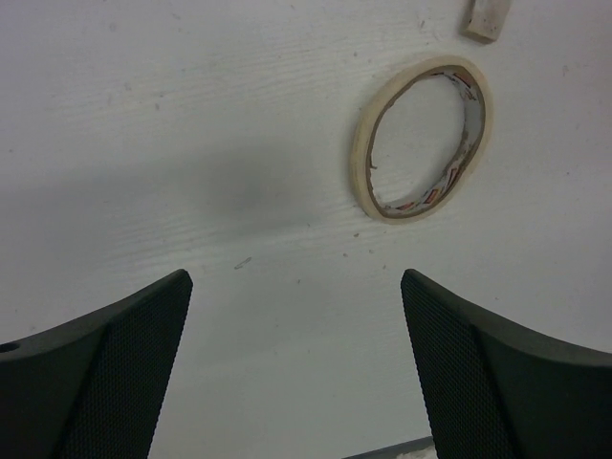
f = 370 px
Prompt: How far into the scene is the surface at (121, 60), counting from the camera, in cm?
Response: About 20.5 cm.

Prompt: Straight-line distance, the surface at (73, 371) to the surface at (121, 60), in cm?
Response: About 18.7 cm.

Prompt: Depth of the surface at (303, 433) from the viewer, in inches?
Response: The depth is 11.5 in.

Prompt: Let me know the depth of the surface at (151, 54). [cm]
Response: Roughly 20.6 cm from the viewpoint.

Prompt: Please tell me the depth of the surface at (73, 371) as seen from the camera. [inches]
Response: It's about 3.0 in away.

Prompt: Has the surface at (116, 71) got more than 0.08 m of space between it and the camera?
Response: Yes

